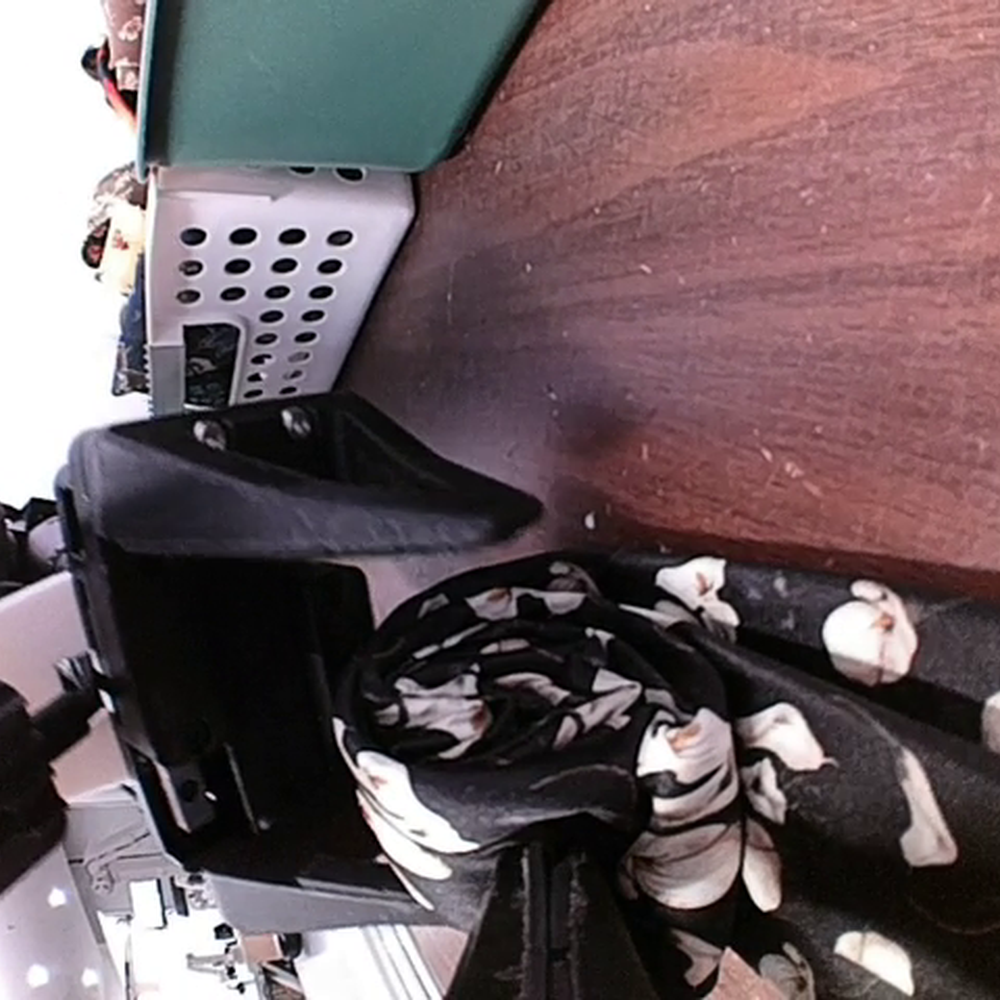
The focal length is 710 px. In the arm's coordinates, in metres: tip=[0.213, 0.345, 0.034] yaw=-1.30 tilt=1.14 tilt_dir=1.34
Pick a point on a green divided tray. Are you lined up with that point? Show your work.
Green divided tray: at (378, 84)
Spot straight below the gripper: (551, 874)
Gap right in the image ≈ -0.058 m
Gap up in the image ≈ 0.154 m
Image right, in the arm's axes = (cos(yaw), sin(yaw)) = (cos(-1.30), sin(-1.30)) = (0.267, -0.964)
Image up, in the arm's axes = (-sin(yaw), cos(yaw)) = (0.964, 0.267)
Move = gap right × image right + gap up × image up = -0.058 × (0.267, -0.964) + 0.154 × (0.964, 0.267) = (0.133, 0.097) m
Target = tip + move = (0.213, 0.345) + (0.133, 0.097) = (0.346, 0.442) m
Length of the move = √(0.133² + 0.097²) = 0.165 m
Lined up (within 0.02 m)? 0.165 ≥ 0.02, so no
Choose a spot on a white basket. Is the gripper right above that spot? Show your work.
White basket: at (276, 255)
Spot straight below the gripper: (551, 874)
Gap right in the image ≈ -0.133 m
Gap up in the image ≈ 0.137 m
Image right, in the arm's axes = (cos(yaw), sin(yaw)) = (cos(-1.30), sin(-1.30)) = (0.267, -0.964)
Image up, in the arm's axes = (-sin(yaw), cos(yaw)) = (0.964, 0.267)
Move = gap right × image right + gap up × image up = -0.133 × (0.267, -0.964) + 0.137 × (0.964, 0.267) = (0.097, 0.165) m
Target = tip + move = (0.213, 0.345) + (0.097, 0.165) = (0.310, 0.510) m
Length of the move = √(0.097² + 0.165²) = 0.191 m
Lined up (within 0.02 m)? 0.191 ≥ 0.02, so no
